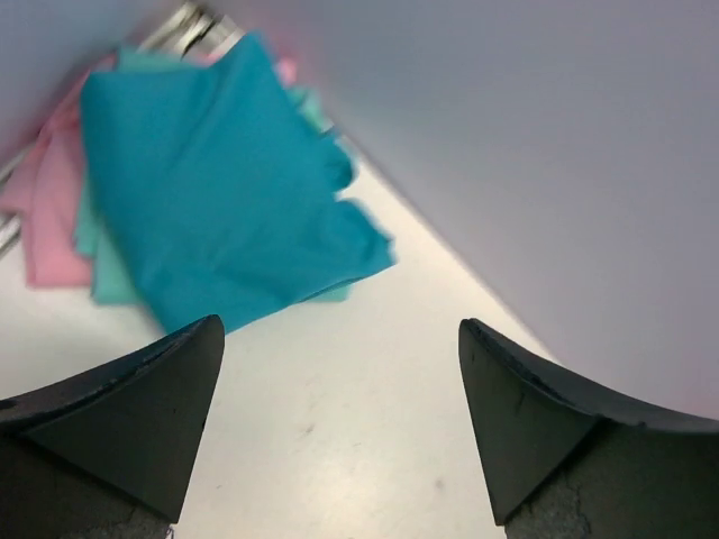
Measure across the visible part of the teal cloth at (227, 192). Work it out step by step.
True span ≈ 19.3 cm
Edge pixels: (169, 71), (283, 306)
Span in the image = √((283 - 169)² + (306 - 71)²) = 261 px
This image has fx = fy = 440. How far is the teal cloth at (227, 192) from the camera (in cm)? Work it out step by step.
Depth = focal length × true span / span in the image = 440 × 19.3 / 261 = 32.5 cm
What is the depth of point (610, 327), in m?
0.56
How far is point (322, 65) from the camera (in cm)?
42.7
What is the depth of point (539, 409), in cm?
8.4
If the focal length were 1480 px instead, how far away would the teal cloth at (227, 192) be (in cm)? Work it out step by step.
Depth = focal length × true span / span in the image = 1480 × 19.3 / 261 = 109.4 cm
